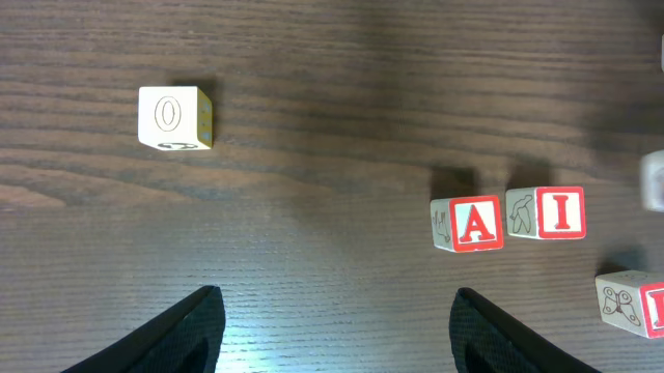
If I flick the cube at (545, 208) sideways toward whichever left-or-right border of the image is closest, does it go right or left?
Right.
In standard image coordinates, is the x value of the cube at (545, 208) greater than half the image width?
Yes.
